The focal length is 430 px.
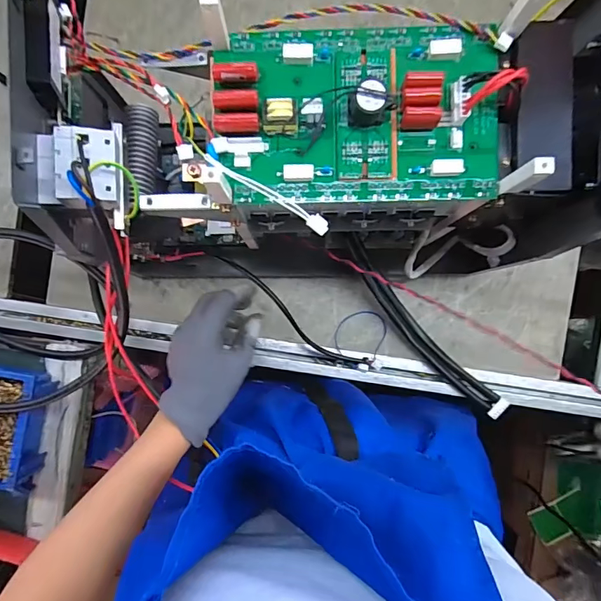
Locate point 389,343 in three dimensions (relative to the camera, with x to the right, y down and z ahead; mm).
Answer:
(117, 60, 578)

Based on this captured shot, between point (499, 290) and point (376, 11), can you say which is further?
point (499, 290)

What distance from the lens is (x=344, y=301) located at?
585 mm

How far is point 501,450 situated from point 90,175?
1.16 meters

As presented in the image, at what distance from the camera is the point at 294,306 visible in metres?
0.59

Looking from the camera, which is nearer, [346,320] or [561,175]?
[561,175]

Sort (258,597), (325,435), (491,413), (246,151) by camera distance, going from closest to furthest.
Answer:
(258,597) < (246,151) < (325,435) < (491,413)

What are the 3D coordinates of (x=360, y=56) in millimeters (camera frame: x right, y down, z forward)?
(44, -183, 347)

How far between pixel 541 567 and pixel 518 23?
3.386 ft

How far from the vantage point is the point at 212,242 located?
573 mm

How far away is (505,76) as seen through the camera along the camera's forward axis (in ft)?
1.01

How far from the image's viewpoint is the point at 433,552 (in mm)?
215

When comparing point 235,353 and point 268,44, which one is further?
point 235,353

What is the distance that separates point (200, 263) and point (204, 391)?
218 millimetres

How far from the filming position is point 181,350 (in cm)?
41.5

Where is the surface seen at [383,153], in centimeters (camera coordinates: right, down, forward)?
(6.3, -11.0, 34.2)

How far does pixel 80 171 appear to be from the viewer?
316 millimetres

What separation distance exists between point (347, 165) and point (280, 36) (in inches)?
4.40

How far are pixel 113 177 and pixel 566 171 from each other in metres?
0.34

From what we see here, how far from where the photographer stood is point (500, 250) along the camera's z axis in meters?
0.48

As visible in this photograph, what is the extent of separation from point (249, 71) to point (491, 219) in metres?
0.30

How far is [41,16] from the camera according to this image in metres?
0.33

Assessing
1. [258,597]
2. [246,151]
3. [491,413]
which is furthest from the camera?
[491,413]
